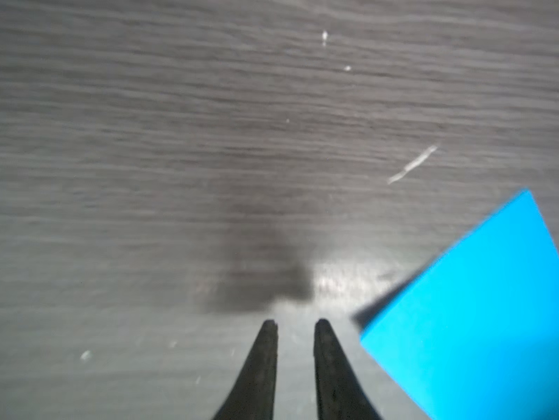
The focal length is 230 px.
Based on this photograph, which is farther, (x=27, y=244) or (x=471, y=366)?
(x=471, y=366)

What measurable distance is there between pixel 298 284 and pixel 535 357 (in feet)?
0.454

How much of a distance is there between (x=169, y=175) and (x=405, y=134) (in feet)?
0.297

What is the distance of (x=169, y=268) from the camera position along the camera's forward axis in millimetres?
98

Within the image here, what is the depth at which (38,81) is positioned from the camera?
79 mm

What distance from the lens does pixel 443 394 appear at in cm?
12.4

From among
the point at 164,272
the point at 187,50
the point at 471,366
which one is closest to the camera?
the point at 187,50

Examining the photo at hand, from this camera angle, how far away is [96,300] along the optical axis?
0.101 m

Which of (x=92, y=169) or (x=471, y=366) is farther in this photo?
(x=471, y=366)

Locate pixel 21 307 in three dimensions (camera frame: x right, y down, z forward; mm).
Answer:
(-101, 36, 100)

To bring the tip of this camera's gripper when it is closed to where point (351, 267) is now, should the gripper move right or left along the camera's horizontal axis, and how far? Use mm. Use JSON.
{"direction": "right", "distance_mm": 27}

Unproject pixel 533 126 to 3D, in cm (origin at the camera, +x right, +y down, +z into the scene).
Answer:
(10.4, -3.2, 8.8)

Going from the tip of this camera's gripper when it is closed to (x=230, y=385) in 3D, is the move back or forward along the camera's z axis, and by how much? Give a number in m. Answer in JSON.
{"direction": "forward", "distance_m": 0.020}

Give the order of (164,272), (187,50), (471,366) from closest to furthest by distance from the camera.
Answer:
(187,50) < (164,272) < (471,366)

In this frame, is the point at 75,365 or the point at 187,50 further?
the point at 75,365

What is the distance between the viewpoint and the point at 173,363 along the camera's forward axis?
11.1 centimetres

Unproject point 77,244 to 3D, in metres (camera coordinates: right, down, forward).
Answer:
(-0.076, 0.012, 0.094)

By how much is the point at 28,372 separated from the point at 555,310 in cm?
24.8

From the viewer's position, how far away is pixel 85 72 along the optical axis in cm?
7.9

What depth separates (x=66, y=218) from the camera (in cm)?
9.1

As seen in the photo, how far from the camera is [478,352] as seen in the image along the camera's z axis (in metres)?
0.118

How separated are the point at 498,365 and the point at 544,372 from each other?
0.031 m

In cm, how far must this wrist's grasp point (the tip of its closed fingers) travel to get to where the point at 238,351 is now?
3.1

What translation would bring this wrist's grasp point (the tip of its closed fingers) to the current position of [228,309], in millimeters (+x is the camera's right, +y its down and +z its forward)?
(-27, -7, 9)

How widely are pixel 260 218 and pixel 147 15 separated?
0.238 ft

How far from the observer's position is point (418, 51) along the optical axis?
0.080m

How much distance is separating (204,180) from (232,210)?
0.049ft
